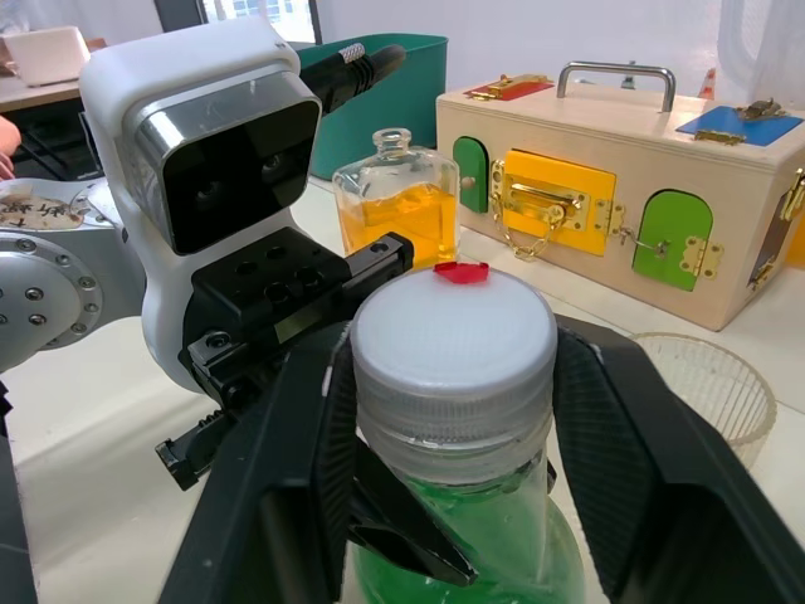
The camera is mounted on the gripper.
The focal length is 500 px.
* **more remote of the juice bottle located at (x=400, y=189) and the white cap:** The juice bottle
